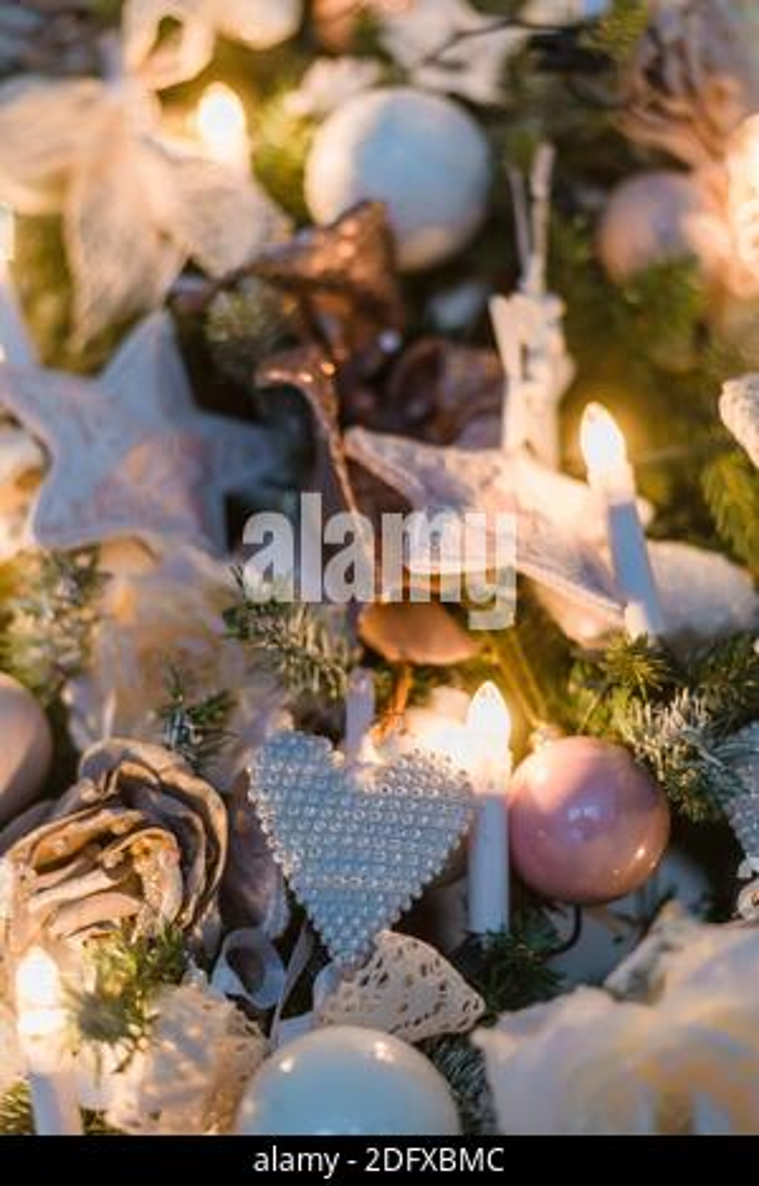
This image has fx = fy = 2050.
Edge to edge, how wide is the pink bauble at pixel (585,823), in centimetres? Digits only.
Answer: 6.1
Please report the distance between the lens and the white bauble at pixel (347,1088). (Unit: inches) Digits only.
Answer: 27.0
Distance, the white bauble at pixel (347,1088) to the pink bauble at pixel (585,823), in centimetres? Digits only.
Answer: 14.8
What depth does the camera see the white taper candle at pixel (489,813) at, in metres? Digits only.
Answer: 0.787
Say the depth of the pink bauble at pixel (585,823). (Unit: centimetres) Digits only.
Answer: 77.4
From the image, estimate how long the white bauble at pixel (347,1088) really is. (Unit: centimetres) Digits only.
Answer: 6.7
